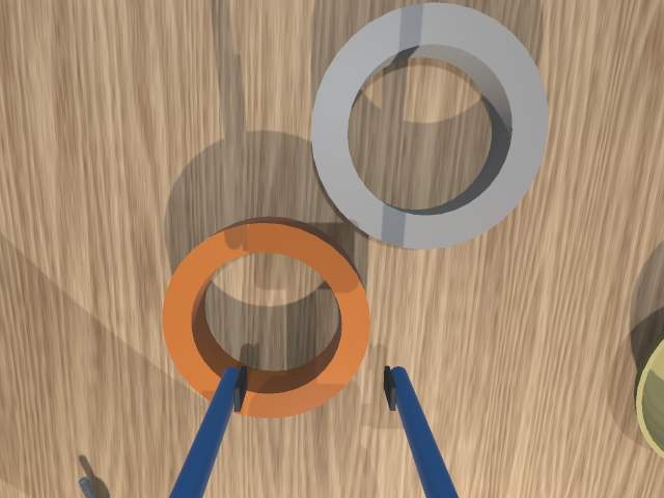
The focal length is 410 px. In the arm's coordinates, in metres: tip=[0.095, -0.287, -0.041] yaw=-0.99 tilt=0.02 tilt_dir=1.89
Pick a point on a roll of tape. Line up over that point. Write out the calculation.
Roll of tape: pixel (267, 385)
Spot straight below the gripper: (318, 328)
Offset right in the picture ≈ -0.027 m
Offset up in the picture ≈ -0.027 m
Picture right, in the arm's axes = (cos(yaw), sin(yaw)) = (cos(-0.99), sin(-0.99)) = (0.549, -0.836)
Picture up, in the arm's axes = (-sin(yaw), cos(yaw)) = (0.836, 0.549)
Move = offset right · picture right + offset up · picture up = -0.027 · (0.549, -0.836) + (-0.027) · (0.836, 0.549) = (-0.037, 0.008) m
New position = tip + move = (0.095, -0.287) + (-0.037, 0.008) = (0.058, -0.279) m
Distance to move = √((-0.037)² + 0.008²) = 0.038 m
Lined up before the move (within 0.02 m)? 0.038 ≥ 0.02, so no
